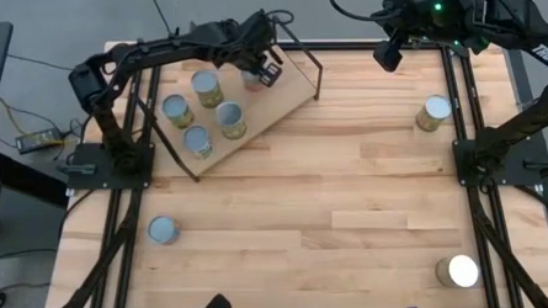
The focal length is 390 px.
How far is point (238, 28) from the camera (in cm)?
84.5
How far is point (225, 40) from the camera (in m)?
0.793
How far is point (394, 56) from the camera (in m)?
0.664
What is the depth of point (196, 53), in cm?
78.0
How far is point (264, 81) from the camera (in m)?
0.951
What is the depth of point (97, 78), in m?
0.706
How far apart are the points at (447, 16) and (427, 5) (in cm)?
3.4
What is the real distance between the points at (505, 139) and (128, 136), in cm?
85.1
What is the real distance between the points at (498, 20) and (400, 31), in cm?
16.8
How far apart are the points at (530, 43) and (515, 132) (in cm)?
31.1
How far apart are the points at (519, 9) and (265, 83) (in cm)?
56.8
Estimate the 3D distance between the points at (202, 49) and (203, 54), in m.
0.014
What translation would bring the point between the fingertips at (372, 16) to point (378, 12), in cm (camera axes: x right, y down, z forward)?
0.8, -0.3, -1.9
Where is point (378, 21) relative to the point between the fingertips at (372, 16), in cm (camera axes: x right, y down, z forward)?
0.5, 1.7, -3.4
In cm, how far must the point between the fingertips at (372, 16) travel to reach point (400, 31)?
9.0
